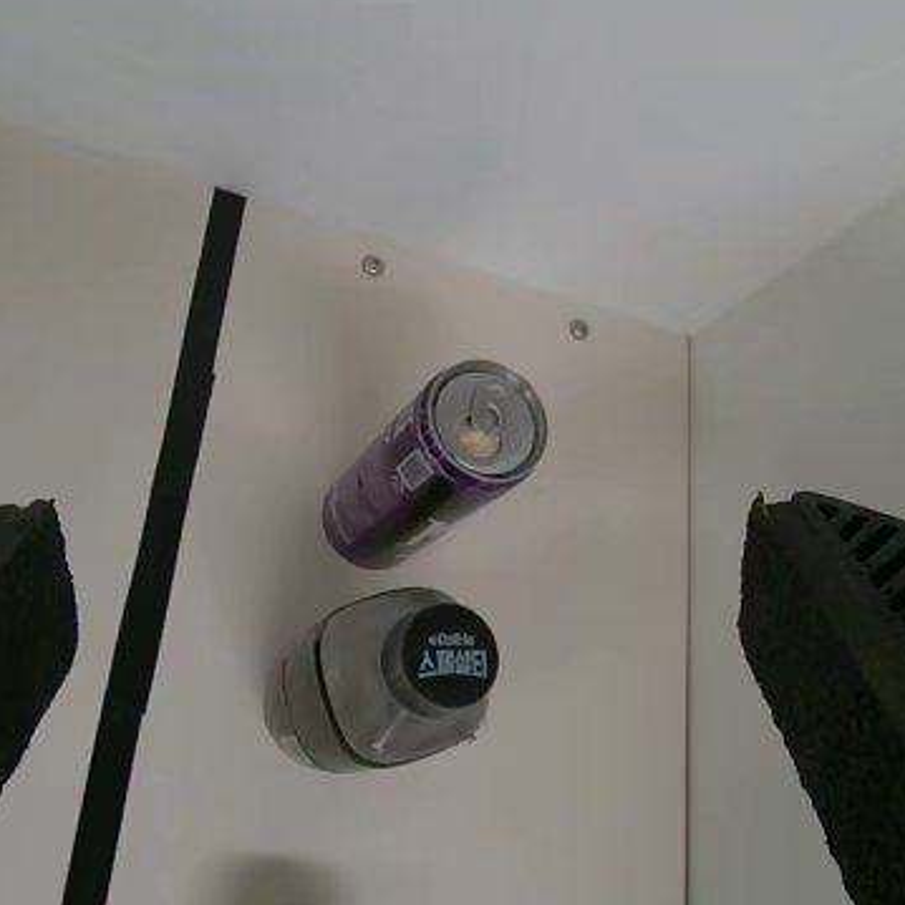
If objects in the photo were listed from top to bottom, which of the purple drink can at (467, 439) or the bottle at (384, 684) would come earlier? the purple drink can
Viewed upside down, would the purple drink can at (467, 439) look lower in the photo than the bottle at (384, 684)? yes
